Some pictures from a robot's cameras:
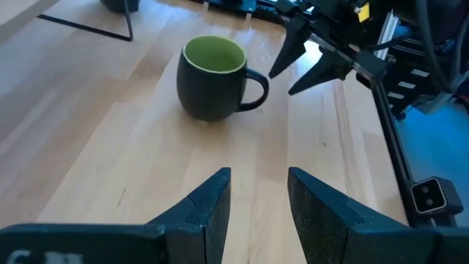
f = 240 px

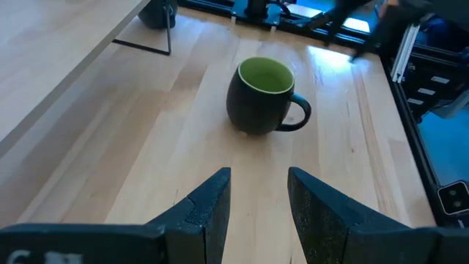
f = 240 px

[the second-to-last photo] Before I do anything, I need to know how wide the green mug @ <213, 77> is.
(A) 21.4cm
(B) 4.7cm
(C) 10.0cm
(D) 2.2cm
C

